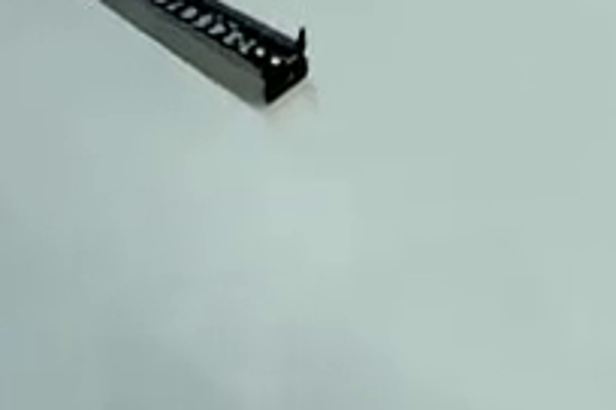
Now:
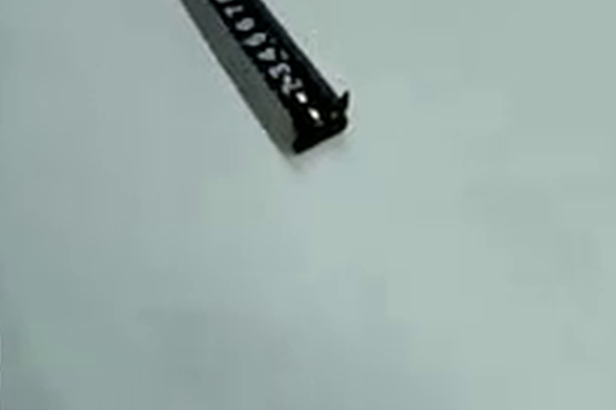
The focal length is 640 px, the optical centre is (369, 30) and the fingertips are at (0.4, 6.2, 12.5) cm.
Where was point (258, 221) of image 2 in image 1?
[233, 177]
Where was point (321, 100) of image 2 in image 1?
[279, 48]
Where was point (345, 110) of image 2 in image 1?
[303, 51]
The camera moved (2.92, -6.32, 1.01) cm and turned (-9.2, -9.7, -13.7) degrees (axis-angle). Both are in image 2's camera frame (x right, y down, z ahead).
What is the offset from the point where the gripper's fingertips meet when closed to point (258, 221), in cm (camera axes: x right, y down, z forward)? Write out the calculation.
In image 1: (233, 177)
Lens distortion: small
Without the rotation = (233, 177) rotated by (9.2, 9.7, 13.7) degrees = (327, 48)
Shift in y = 48 - 221 = -173 px
Pixels from centre = 48 - 30 = 18 px
Depth = (focal length * move down - pixels from centre * move ahead) / shift = (640 * (-6.32) - 18 * 1.01) / (-173) = (-4044.8 - 18.18) / (-173) = -4062.98 / (-173) = 23.5 cm
Right of the camera ~ -4.3 cm
Down from the camera ~ 7.3 cm
From the fingertips = (right, down, depth) - fingertips = (-4.3, 7.3, 23.5) - (0.4, 6.2, 12.5) = (-4.7, 1.1, 11.0) cm
Between the fingers? no
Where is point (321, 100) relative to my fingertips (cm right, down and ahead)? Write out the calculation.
In image 1: (279, 48)
Lens distortion: small
Without the rotation = (279, 48) rotated by (9.2, 9.7, 13.7) degrees = (397, -63)
Shift in y = -63 - 100 = -163 px
Pixels from centre = -63 - 30 = -93 px
Depth = (focal length * move down - pixels from centre * move ahead) / shift = (640 * (-6.32) - (-93) * 1.01) / (-163) = (-4044.8 - (-93.93)) / (-163) = -3950.87 / (-163) = 24.2 cm
Right of the camera = (x - centre x) * depth / focal length = (321 - 369) * 24.2 / 640 = -1.8 cm
Down from the camera = (y - centre y) * depth / focal length = (100 - 30) * 24.2 / 640 = 2.6 cm
From the fingertips = (right, down, depth) - fingertips = (-1.8, 2.6, 24.2) - (0.4, 6.2, 12.5) = (-2.2, -3.6, 11.7) cm
Between the fingers? no
